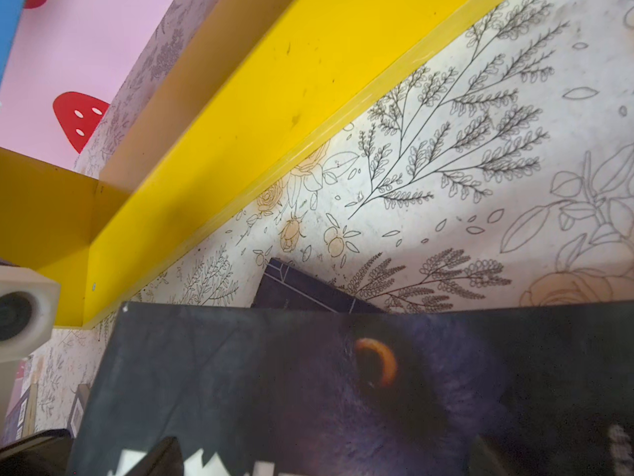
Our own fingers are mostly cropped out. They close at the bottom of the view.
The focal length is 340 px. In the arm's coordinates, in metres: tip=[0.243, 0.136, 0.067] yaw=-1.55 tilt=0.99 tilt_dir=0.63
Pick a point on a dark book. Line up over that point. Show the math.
Dark book: pixel (326, 415)
Spot straight below the gripper: (350, 449)
Offset right in the image ≈ -0.009 m
Offset up in the image ≈ 0.008 m
Image right, in the arm's axes = (cos(yaw), sin(yaw)) = (cos(-1.55), sin(-1.55)) = (0.021, -1.000)
Image up, in the arm's axes = (-sin(yaw), cos(yaw)) = (1.000, 0.021)
Move = offset right × image right + offset up × image up = -0.009 × (0.021, -1.000) + 0.008 × (1.000, 0.021) = (0.008, 0.009) m
New position = tip + move = (0.243, 0.136) + (0.008, 0.009) = (0.251, 0.145) m
Length of the move = √(0.008² + 0.009²) = 0.012 m
Lined up before the move (within 0.02 m)? 0.012 < 0.02, so yes
